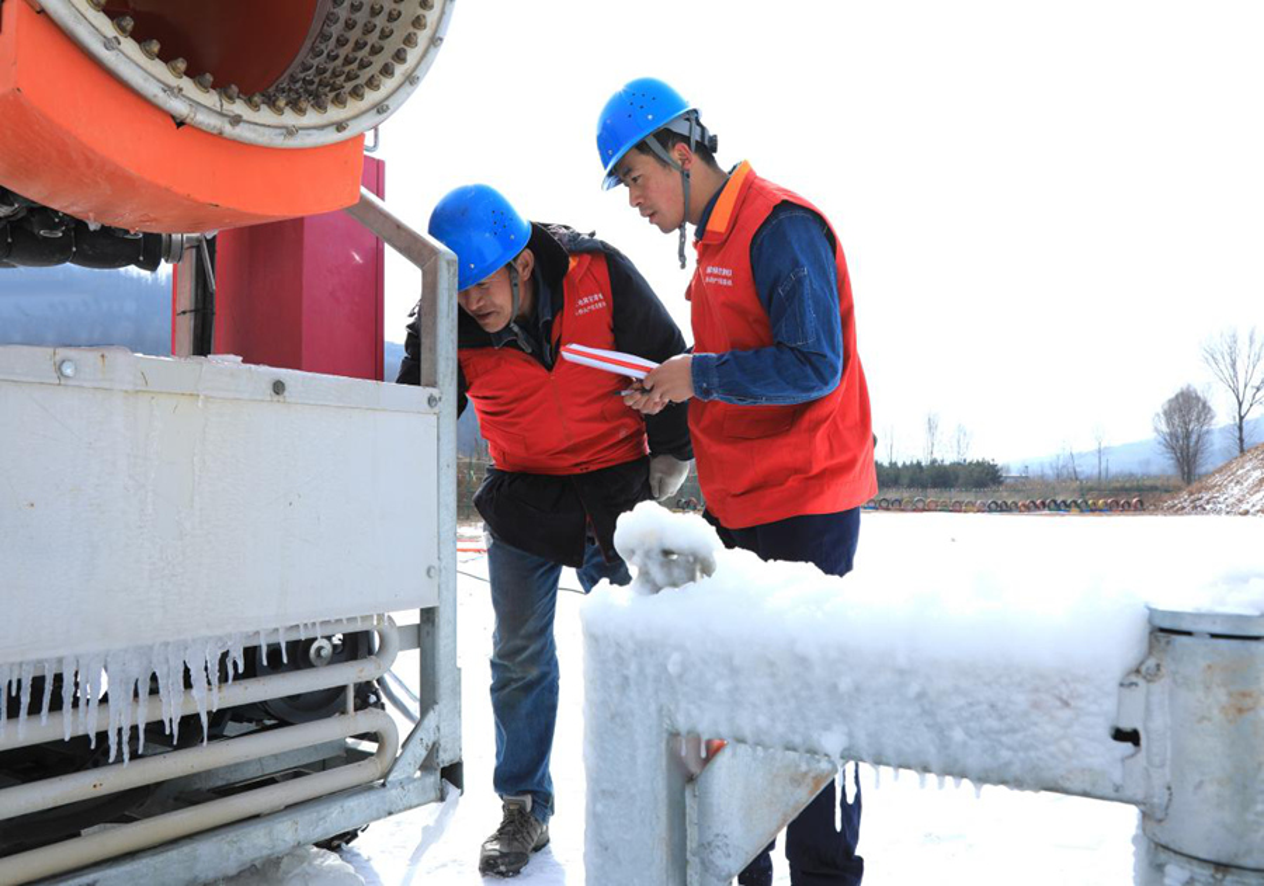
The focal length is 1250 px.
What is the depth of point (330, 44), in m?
2.283
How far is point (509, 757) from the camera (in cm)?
303.5
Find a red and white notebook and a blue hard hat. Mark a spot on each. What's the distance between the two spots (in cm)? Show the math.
Red and white notebook: pixel (608, 361), depth ≈ 282.6 cm
Blue hard hat: pixel (635, 120), depth ≈ 265.6 cm
Gap across the image ≈ 50.6 cm
Depth gap = 282.6 - 265.6 = 17.0 cm
Distance = sqrt(gap across the image^2 + depth gap^2) = sqrt(50.6^2 + 17.0^2) = 53.4 cm
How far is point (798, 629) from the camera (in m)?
1.476
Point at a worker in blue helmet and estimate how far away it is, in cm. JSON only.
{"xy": [545, 454], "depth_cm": 310.2}
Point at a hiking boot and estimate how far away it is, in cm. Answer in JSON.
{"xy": [513, 838], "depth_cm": 285.9}
